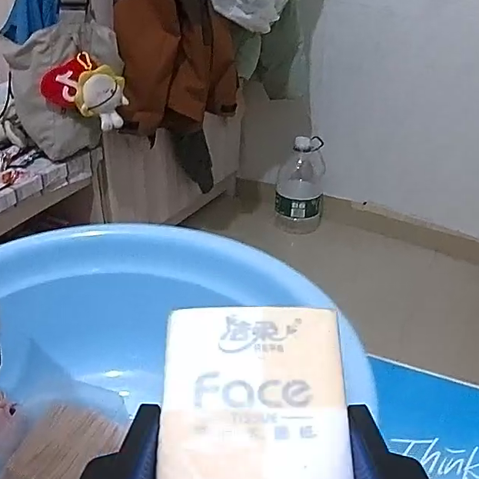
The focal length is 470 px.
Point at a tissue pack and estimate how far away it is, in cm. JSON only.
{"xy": [251, 457], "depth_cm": 10.1}
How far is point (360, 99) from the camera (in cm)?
141.3
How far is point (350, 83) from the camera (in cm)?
139.4
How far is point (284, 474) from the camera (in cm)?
9.8
